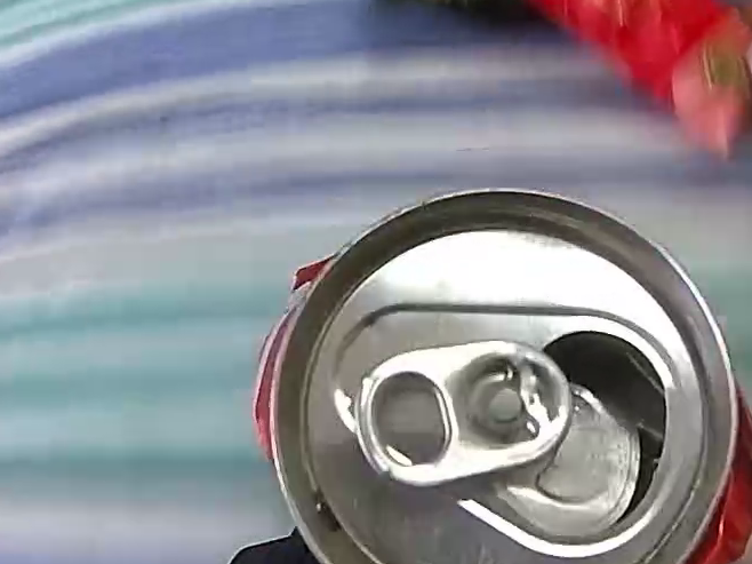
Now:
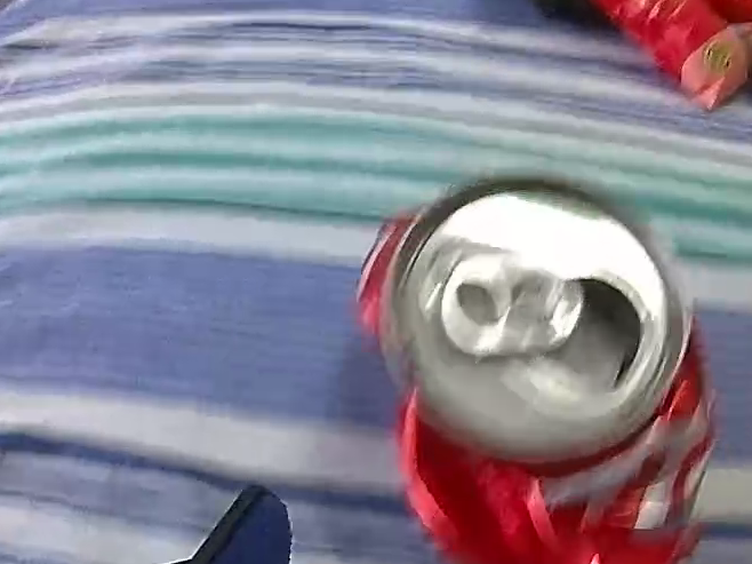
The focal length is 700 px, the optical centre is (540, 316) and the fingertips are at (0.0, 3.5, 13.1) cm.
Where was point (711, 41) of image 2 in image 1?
[708, 37]
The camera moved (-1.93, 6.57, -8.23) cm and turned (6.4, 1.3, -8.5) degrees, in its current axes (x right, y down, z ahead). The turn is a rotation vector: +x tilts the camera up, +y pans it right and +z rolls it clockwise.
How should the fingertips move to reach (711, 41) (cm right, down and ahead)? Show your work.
Match in image 1: (708, 37)
Lens distortion: too large to triangulate
Depth by eye ~ 26.3 cm
Right of the camera ~ 6.9 cm
Down from the camera ~ -11.1 cm
Offset = (right, down, depth) - fingertips = (6.9, -11.1, 26.3) - (0.0, 3.5, 13.1) = (6.9, -14.6, 13.2) cm
Between the fingers? no
